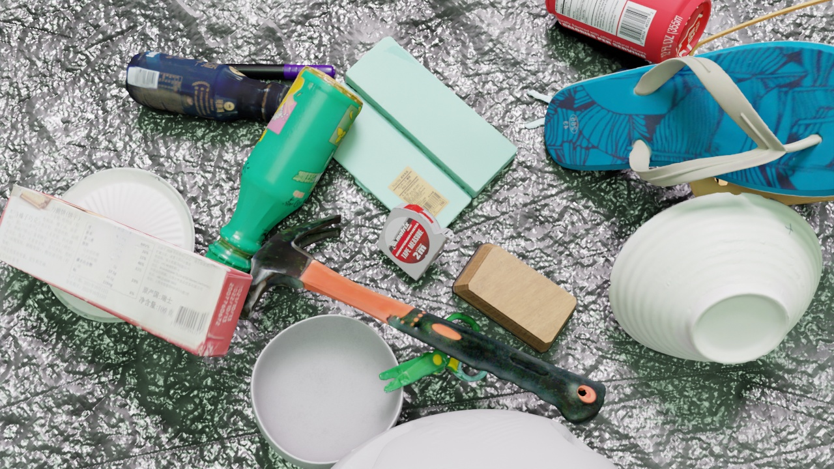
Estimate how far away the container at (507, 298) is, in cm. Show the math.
Endpoints: (467, 262), (563, 327)
True size: about 10.9 cm
Apparent size = sqrt((563 - 467)^2 + (327 - 262)^2) = 116 px
Focal length: about 600 px
Distance = focal length * true size / apparent size = 600 * 10.9 / 116 = 56.4 cm
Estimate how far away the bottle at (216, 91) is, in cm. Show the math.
Endpoints: (126, 75), (280, 103)
True size: about 15.8 cm
Apparent size = sqrt((280 - 126)^2 + (103 - 75)^2) = 157 px
Distance = focal length * true size / apparent size = 600 * 15.8 / 157 = 60.4 cm
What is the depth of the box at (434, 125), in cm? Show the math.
Endpoints: (345, 73), (481, 191)
True size: about 18.4 cm
Apparent size = sqrt((481 - 345)^2 + (191 - 73)^2) = 180 px
Distance = focal length * true size / apparent size = 600 * 18.4 / 180 = 61.3 cm
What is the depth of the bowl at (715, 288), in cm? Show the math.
Endpoints: (610, 277), (820, 277)
True size: about 17.7 cm
Apparent size = 820 - 610 = 210 px
Distance = focal length * true size / apparent size = 600 * 17.7 / 210 = 50.6 cm
